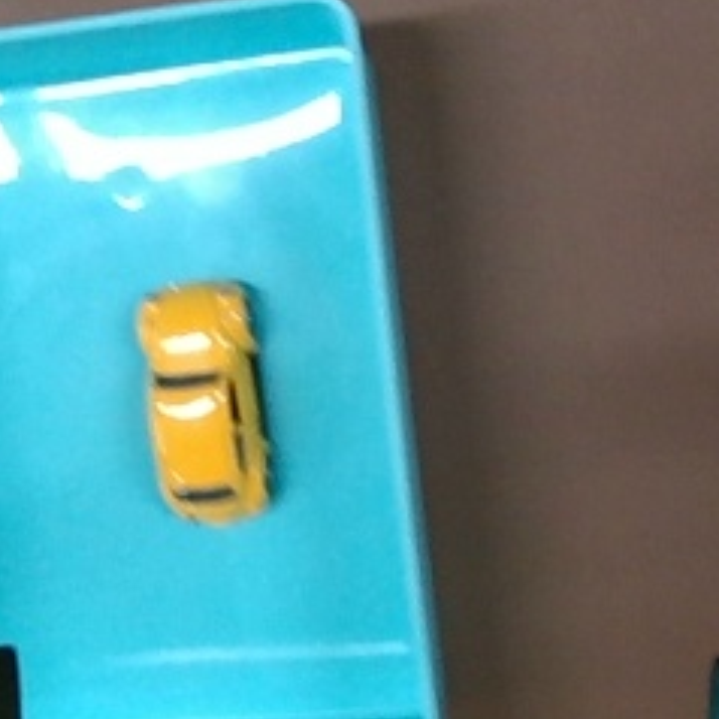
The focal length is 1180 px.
Input: how wide would u say the yellow beetle car is
Tell me briefly.
Output: The real width of the yellow beetle car is roughly 4.6 centimeters.
Input: how big is the yellow beetle car lengthwise
Tell me briefly.
Output: The overall length of the yellow beetle car works out to 10.2 centimeters.
